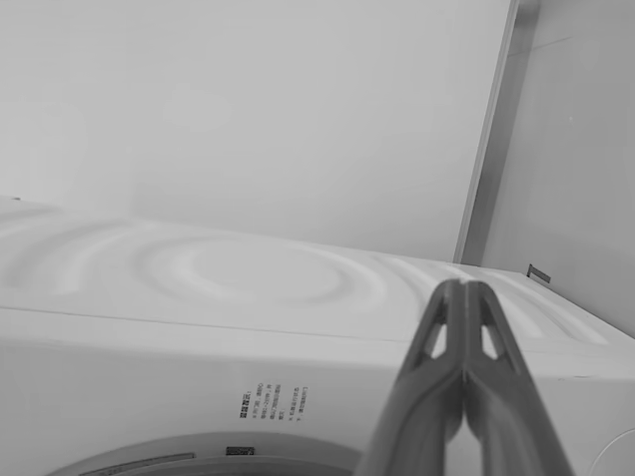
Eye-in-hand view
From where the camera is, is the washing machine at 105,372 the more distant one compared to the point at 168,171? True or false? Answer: False
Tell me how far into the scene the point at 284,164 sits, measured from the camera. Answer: 93.8 centimetres
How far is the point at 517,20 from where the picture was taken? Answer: 102.1 centimetres
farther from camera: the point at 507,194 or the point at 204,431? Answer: The point at 507,194
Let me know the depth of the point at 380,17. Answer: 89.9 centimetres
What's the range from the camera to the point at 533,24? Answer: 94.5 centimetres
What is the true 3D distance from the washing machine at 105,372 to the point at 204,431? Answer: 7.5 centimetres
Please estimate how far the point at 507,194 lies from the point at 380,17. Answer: 41.1 centimetres
